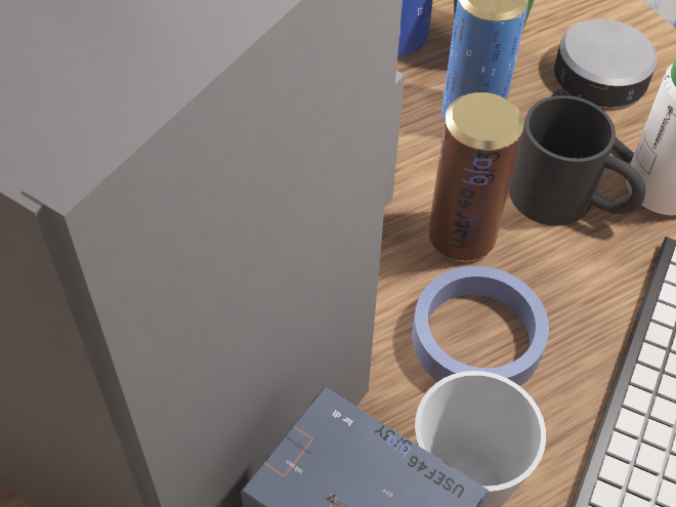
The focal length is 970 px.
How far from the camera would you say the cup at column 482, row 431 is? 0.623 metres
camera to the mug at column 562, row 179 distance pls 0.715 metres
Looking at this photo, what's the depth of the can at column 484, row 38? 0.722 metres
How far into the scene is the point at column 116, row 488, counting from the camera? 0.446 metres
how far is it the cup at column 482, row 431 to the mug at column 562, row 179 0.207 metres
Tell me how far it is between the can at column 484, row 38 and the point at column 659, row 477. 0.337 metres
